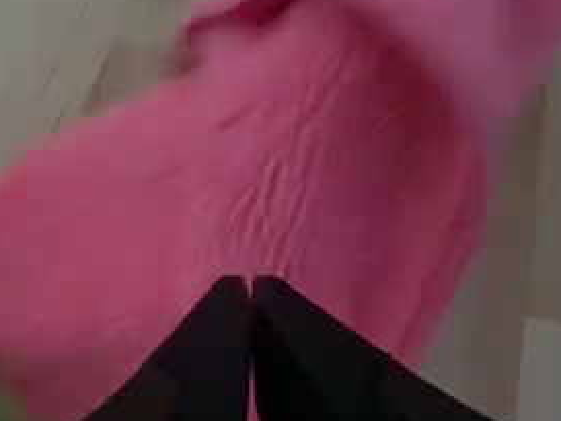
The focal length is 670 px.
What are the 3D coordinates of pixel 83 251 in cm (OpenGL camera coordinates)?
(-5.0, -1.0, -16.5)

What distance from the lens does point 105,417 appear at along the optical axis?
0.200 ft

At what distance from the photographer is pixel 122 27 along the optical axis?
0.215 m

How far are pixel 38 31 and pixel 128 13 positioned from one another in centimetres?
3.1

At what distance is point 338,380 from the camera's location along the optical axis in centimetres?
7.1

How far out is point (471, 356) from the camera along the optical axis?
19.1 cm

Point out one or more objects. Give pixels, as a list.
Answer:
- pink towel (315, 171)

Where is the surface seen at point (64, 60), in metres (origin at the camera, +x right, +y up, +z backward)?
(-0.071, 0.049, -0.209)

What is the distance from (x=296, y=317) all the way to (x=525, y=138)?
14.9 cm

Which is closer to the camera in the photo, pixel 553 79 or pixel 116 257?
pixel 116 257

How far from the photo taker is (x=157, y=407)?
63 mm

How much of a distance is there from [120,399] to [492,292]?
15.2cm

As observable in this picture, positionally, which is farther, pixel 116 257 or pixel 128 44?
pixel 128 44

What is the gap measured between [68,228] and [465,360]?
113 mm

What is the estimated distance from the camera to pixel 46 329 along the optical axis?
0.161 meters

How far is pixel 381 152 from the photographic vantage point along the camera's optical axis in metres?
0.166

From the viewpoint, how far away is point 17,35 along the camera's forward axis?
8.31 inches
